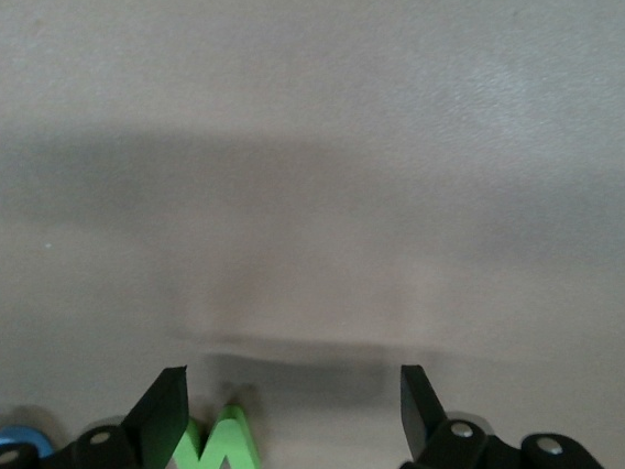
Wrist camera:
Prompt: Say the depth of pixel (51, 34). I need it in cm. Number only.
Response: 14.1

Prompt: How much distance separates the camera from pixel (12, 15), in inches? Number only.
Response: 5.5

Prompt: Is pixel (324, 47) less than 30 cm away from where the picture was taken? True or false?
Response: True.

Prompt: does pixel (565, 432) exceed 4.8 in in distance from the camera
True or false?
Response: True.

